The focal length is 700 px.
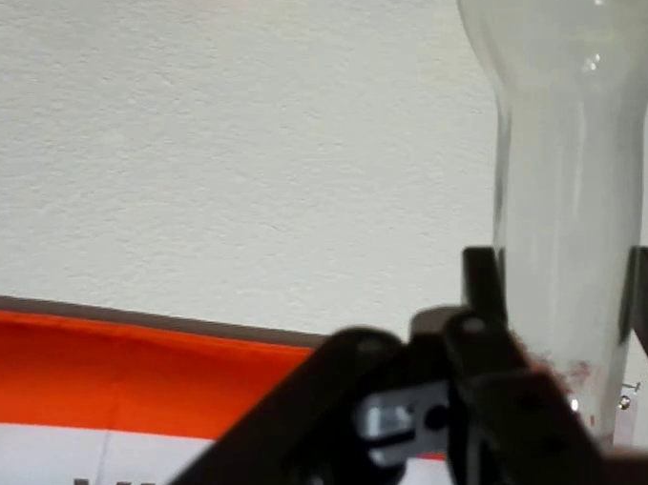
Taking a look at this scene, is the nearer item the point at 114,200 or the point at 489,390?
the point at 489,390

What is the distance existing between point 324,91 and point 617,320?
2.688ft

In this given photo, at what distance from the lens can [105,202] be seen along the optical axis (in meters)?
0.86

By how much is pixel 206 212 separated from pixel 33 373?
0.834 ft

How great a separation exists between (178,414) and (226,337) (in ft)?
0.35

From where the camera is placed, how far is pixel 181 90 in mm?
887

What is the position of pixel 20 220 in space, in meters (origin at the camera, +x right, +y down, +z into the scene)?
(-0.329, -0.026, 0.838)

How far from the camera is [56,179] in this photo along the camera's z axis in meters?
0.85

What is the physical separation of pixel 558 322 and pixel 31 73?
80.7cm

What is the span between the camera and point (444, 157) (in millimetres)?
998

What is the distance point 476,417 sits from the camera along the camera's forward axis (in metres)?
0.10

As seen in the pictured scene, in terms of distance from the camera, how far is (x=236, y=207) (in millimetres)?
909

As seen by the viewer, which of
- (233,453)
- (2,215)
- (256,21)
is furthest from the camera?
(256,21)

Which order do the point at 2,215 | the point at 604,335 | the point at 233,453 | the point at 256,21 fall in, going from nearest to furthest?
the point at 233,453 < the point at 604,335 < the point at 2,215 < the point at 256,21

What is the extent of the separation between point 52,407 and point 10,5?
444 mm

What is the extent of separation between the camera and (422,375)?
0.392ft

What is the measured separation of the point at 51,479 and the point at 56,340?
0.14 metres

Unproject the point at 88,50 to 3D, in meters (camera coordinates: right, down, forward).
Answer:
(-0.267, -0.223, 0.857)

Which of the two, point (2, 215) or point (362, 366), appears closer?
point (362, 366)

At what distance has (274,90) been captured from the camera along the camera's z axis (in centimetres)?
92.2

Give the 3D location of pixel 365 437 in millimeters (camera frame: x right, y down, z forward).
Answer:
(7, 33, 118)

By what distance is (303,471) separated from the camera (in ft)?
0.31

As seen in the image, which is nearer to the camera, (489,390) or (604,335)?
(489,390)
